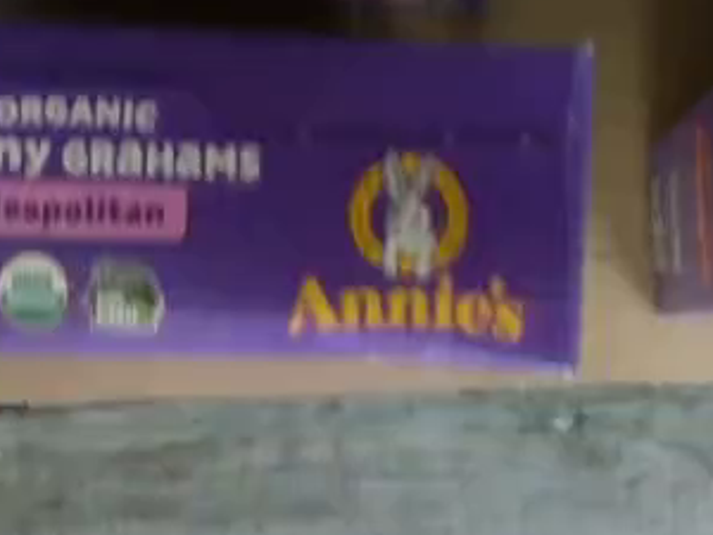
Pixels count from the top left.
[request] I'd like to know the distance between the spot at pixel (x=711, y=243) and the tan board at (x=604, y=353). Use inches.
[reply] About 3.6 inches.
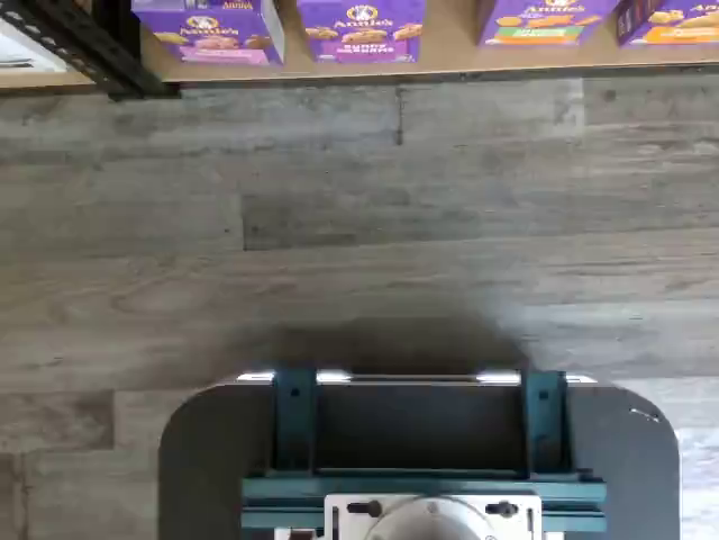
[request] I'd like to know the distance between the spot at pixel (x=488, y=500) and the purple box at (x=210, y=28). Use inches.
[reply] About 22.8 inches.
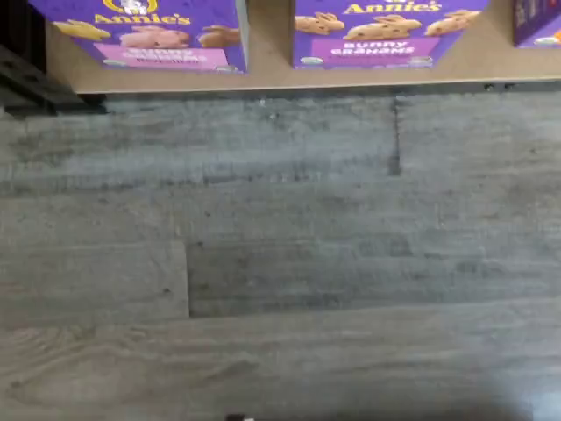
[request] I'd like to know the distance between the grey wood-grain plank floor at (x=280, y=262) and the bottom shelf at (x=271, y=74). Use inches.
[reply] About 7.8 inches.
